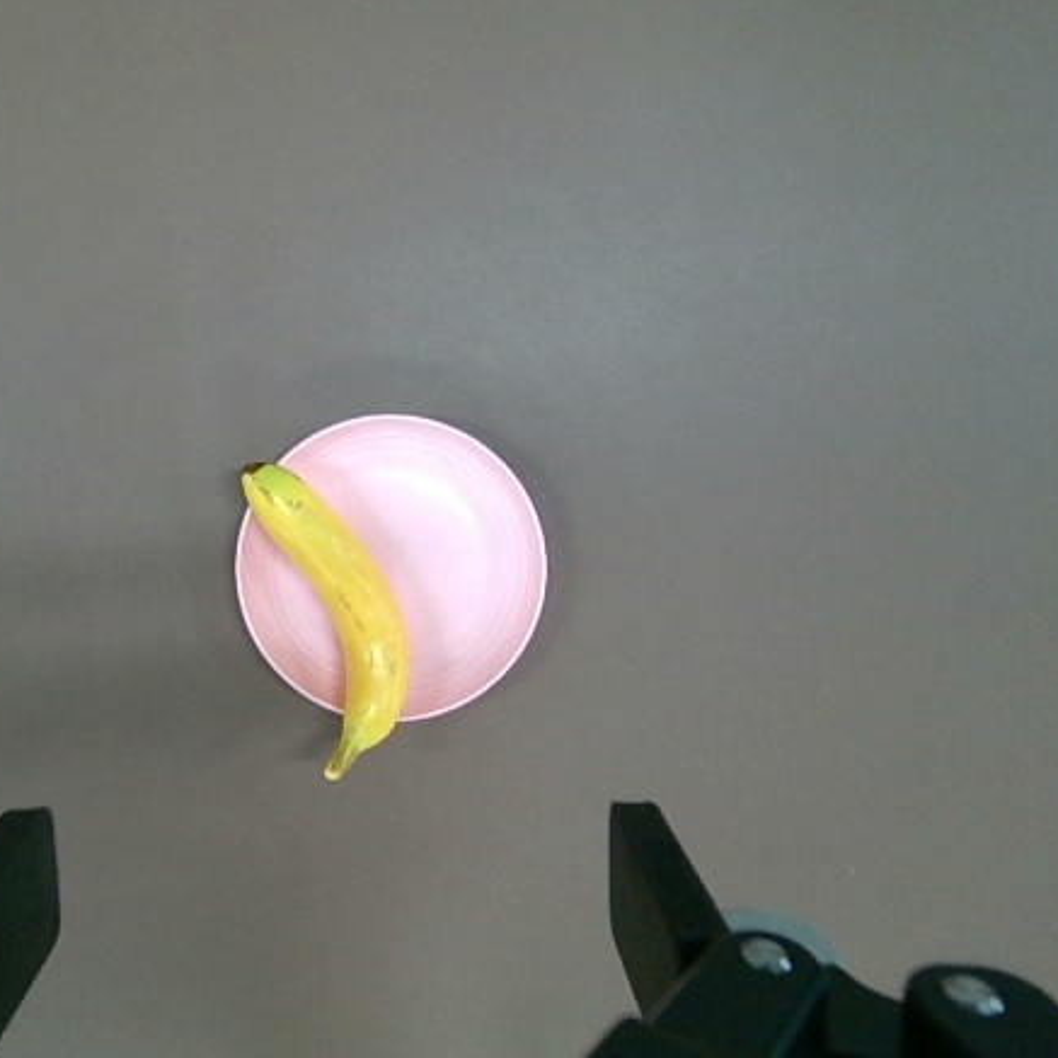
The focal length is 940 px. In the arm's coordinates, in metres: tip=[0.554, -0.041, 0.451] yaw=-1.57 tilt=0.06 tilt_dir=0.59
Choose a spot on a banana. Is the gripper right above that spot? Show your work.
Banana: pixel (289, 512)
Going straight down, the gripper lands at: (397, 528)
Offset right in the picture ~ -0.063 m
Offset up in the picture ~ 0.016 m
Picture right, in the arm's axes = (cos(yaw), sin(yaw)) = (cos(-1.57), sin(-1.57)) = (0.001, -1.000)
Picture up, in the arm's axes = (-sin(yaw), cos(yaw)) = (1.000, 0.001)
Move = offset right * picture right + offset up * picture up = -0.063 * (0.001, -1.000) + 0.016 * (1.000, 0.001) = (0.016, 0.063) m
New position = tip + move = (0.554, -0.041) + (0.016, 0.063) = (0.570, 0.022) m
Distance to move = sqrt(0.016**2 + 0.063**2) = 0.065 m
Lined up (within 0.02 m)? 0.065 >= 0.02, so no
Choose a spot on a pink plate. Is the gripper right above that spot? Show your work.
Pink plate: pixel (429, 499)
Going straight down, the gripper lands at: (397, 528)
Offset right in the picture ~ 0.022 m
Offset up in the picture ~ 0.018 m
Picture right, in the arm's axes = (cos(yaw), sin(yaw)) = (cos(-1.57), sin(-1.57)) = (0.001, -1.000)
Picture up, in the arm's axes = (-sin(yaw), cos(yaw)) = (1.000, 0.001)
Move = offset right * picture right + offset up * picture up = 0.022 * (0.001, -1.000) + 0.018 * (1.000, 0.001) = (0.018, -0.022) m
New position = tip + move = (0.554, -0.041) + (0.018, -0.022) = (0.572, -0.063) m
Distance to move = sqrt(0.018**2 + (-0.022)**2) = 0.028 m
Lined up (within 0.02 m)? 0.028 >= 0.02, so no
